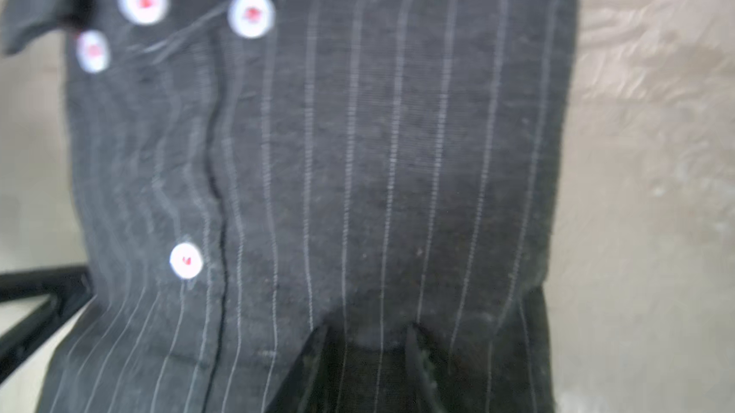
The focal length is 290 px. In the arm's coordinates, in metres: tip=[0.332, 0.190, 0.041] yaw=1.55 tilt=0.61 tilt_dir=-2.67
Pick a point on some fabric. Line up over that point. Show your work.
Fabric: pixel (362, 153)
Going straight down, the gripper lands at: (364, 349)
Gap right in the picture ≈ 0.003 m
Gap up in the picture ≈ 0.059 m
Picture right, in the arm's axes = (cos(yaw), sin(yaw)) = (cos(1.55), sin(1.55)) = (0.021, 1.000)
Picture up, in the arm's axes = (-sin(yaw), cos(yaw)) = (-1.000, 0.021)
Move = gap right * picture right + gap up * picture up = 0.003 * (0.021, 1.000) + 0.059 * (-1.000, 0.021) = (-0.059, 0.004) m
New position = tip + move = (0.332, 0.190) + (-0.059, 0.004) = (0.273, 0.194) m
Distance to move = sqrt((-0.059)^2 + 0.004^2) = 0.059 m
Lined up to begin with (within 0.02 m)? 0.059 >= 0.02, so no
